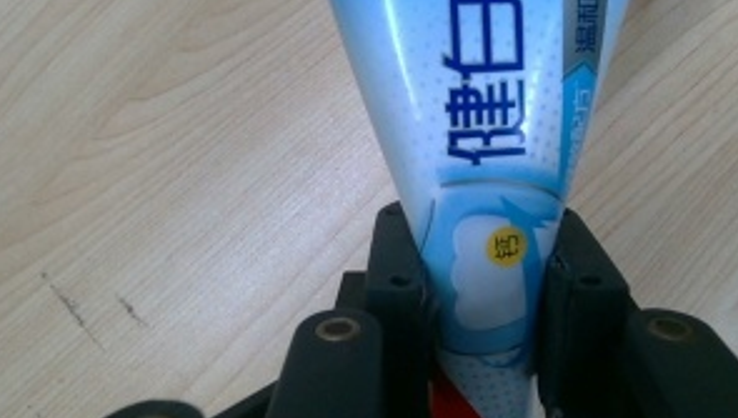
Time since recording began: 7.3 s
Q1. Depth to pixel [121, 231], please. (in inches)
A1. 9.5 inches.

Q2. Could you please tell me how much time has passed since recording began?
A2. 7.3 s

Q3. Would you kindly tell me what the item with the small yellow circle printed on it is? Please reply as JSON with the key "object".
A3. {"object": "tube"}

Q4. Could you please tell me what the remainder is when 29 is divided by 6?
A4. The remainder is 5.

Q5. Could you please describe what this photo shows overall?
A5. A black robotic gripper is holding a light blue and white tube with dark blue Chinese characters on it. Behind it is a pale wood-grain surface with a couple of small dark marks at the left. A bit of something red shows near the bottom, between the gripper's jaws.

Q6. Guess how far pixel [716, 23] is from the lens. (in inches)
A6. 7.8 inches.

Q7. Quick one: depth of pixel [68, 203], in inches?
A7. 9.6 inches.

Q8. Please tell me the depth of the tube at [489, 73] as seen from the camera. (in inches)
A8. 3.0 inches.

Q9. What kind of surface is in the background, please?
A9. A pale wood-grain surface

